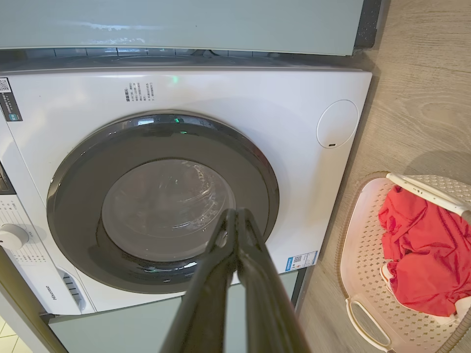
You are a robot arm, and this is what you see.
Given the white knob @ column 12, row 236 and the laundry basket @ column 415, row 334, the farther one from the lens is the white knob.
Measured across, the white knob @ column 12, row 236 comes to 5.3 cm.
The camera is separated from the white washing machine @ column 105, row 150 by 41.5 cm.
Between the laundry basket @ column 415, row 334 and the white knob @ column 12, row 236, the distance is 76.6 cm.
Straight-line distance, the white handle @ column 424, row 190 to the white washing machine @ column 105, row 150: 47.9 cm.
